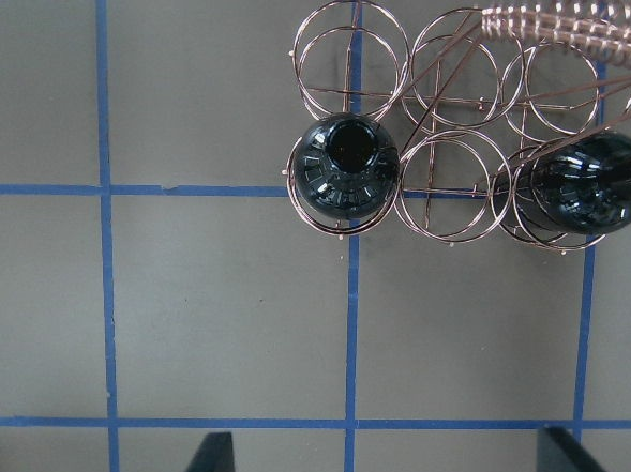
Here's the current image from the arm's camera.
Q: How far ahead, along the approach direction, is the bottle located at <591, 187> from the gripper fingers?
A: around 6.3 inches
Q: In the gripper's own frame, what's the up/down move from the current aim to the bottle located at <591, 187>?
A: 3.5 inches up
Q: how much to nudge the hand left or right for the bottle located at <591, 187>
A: 5.7 inches right
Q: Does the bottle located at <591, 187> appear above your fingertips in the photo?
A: yes
